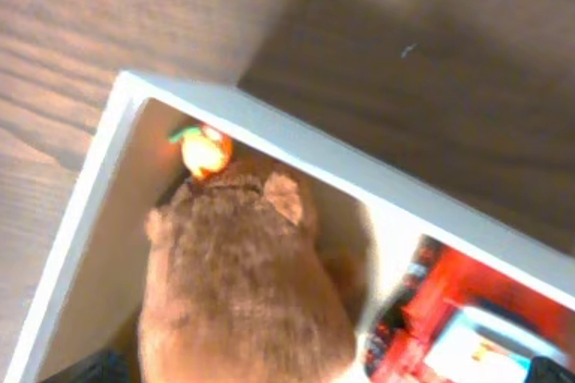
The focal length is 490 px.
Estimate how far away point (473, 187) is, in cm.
23.3
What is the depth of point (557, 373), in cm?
8.3
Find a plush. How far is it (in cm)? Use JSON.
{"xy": [244, 331], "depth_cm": 18.2}
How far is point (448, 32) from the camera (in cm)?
22.1
